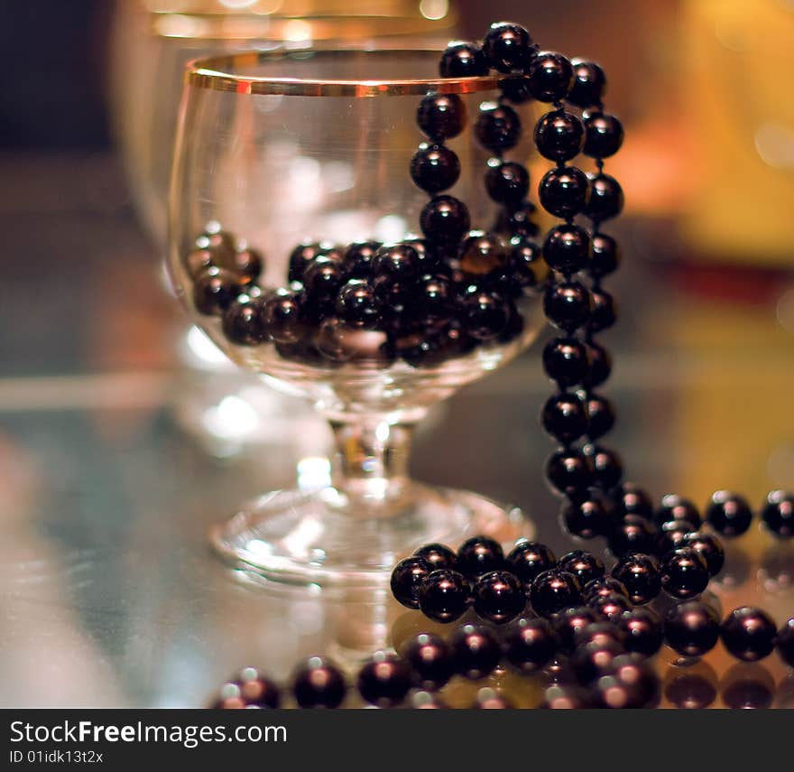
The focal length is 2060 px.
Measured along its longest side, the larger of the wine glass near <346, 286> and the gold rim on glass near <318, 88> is the wine glass.
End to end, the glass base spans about 2 in.
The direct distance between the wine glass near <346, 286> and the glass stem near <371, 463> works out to 2 in.
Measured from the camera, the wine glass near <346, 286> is 13 in away.
